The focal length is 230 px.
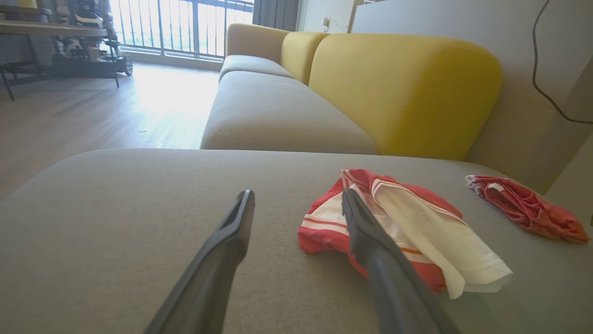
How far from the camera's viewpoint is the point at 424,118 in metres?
0.718

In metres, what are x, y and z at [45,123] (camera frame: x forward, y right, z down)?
(1.243, -1.472, -0.315)

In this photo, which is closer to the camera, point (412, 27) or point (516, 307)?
point (516, 307)

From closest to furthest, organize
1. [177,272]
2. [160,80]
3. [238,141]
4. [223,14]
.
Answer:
[177,272] → [238,141] → [160,80] → [223,14]

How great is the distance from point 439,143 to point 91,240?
899mm

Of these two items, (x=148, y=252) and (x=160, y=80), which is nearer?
(x=148, y=252)

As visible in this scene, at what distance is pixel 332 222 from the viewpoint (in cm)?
24.9

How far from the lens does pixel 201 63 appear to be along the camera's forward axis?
11.083ft

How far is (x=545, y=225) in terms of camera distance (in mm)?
348

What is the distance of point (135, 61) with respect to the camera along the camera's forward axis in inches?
125.20

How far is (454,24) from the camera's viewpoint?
0.873m

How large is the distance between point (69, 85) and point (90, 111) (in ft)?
2.610

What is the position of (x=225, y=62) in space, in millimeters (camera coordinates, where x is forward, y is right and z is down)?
(1993, -635, -1017)

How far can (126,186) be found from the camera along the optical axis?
1.033 feet

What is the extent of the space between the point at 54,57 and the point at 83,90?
0.761 metres

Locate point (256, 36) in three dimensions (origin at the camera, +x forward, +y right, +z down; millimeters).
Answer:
(2574, -461, -1616)

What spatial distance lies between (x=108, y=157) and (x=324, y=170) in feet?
1.249

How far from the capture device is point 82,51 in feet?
7.146

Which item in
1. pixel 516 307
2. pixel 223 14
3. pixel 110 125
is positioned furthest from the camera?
pixel 223 14

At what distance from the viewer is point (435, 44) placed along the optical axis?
66.0cm

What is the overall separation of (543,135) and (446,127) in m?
0.245

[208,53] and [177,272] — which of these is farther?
[208,53]

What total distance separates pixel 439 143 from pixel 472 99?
15.9 centimetres
